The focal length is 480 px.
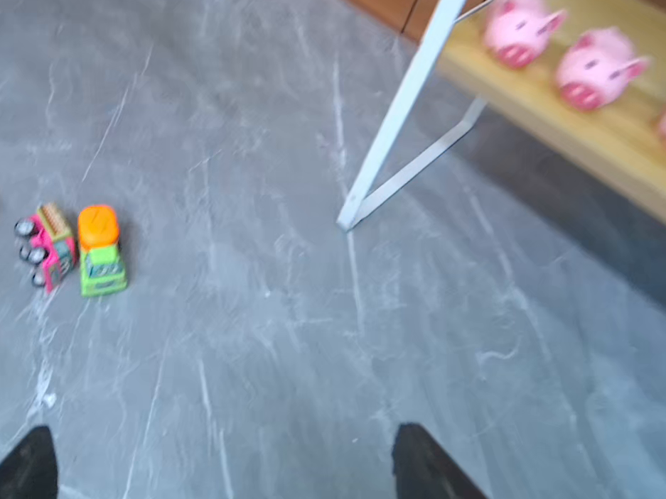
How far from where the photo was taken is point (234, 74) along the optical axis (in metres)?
0.466

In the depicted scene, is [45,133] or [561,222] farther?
[561,222]

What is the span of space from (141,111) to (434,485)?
0.398 metres

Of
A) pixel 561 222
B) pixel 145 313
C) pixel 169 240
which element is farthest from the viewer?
pixel 561 222

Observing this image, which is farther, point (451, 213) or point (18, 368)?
point (451, 213)

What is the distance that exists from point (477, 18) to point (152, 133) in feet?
0.867

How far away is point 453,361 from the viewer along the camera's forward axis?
370 millimetres

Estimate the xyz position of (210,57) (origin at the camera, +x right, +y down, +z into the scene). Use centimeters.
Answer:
(-12.8, -19.0, 47.1)

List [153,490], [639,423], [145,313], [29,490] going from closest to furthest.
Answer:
1. [29,490]
2. [153,490]
3. [145,313]
4. [639,423]

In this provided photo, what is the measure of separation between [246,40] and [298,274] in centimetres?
28.0

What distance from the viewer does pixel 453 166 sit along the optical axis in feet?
1.585

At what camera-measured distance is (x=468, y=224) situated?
0.446 m

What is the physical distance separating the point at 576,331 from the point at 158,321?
308 millimetres

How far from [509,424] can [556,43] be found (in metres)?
0.225

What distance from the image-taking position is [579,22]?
33.9cm

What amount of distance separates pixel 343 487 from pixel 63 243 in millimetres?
220

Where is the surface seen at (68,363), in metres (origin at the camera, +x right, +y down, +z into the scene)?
(-0.163, 0.067, 0.280)

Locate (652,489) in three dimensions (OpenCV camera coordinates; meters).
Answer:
(0.185, 0.131, 0.368)

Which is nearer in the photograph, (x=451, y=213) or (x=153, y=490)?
(x=153, y=490)

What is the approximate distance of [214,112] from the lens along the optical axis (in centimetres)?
43.0

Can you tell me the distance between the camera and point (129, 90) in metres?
0.413

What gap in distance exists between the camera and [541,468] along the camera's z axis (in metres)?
0.351

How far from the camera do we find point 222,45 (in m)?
0.486
